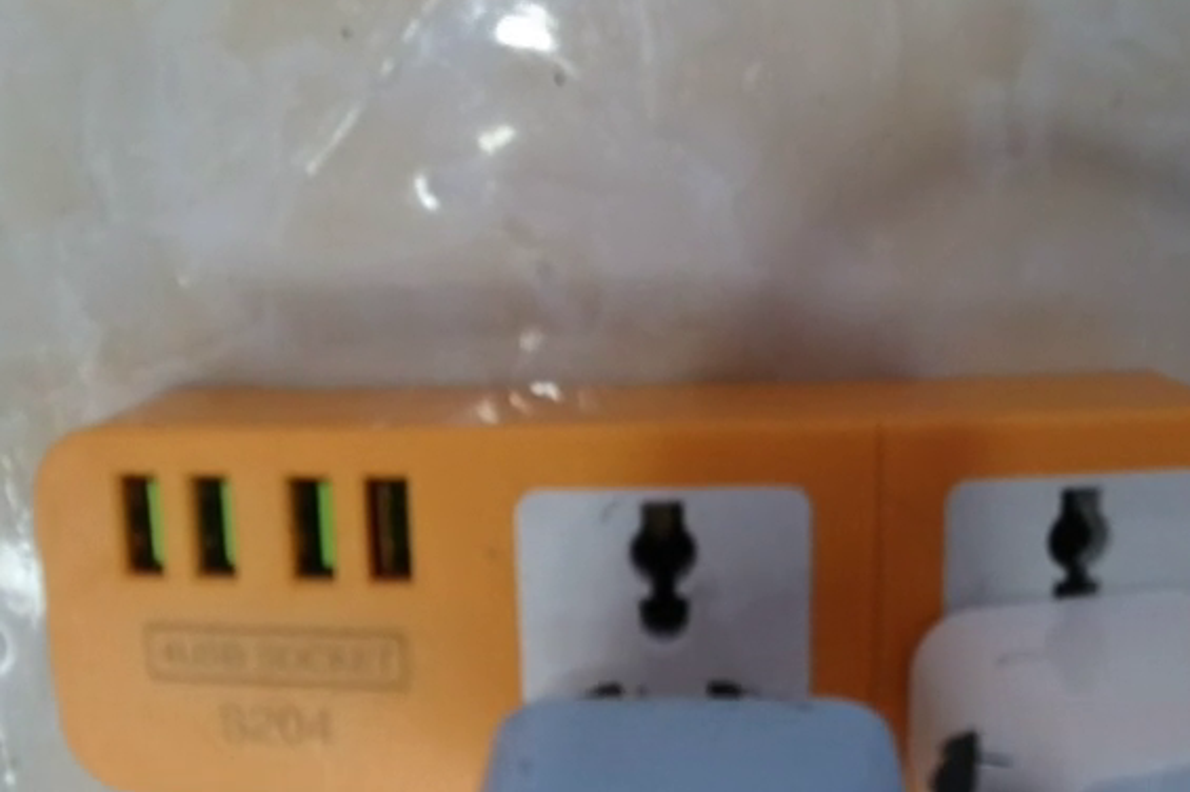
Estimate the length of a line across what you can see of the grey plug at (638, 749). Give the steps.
True size ≈ 3.9 cm
Edge pixels: (491, 749), (896, 749)
Apparent size = 896 - 491 = 405 px
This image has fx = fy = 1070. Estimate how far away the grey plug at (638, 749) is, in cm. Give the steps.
Distance from the camera = focal length * true size / apparent size = 1070 * 3.9 / 405 = 10.3 cm
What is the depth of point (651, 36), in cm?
14.9
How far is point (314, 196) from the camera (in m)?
0.150
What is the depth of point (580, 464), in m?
0.120
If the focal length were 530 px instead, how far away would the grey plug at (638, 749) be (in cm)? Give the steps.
Distance from the camera = focal length * true size / apparent size = 530 * 3.9 / 405 = 5.1 cm
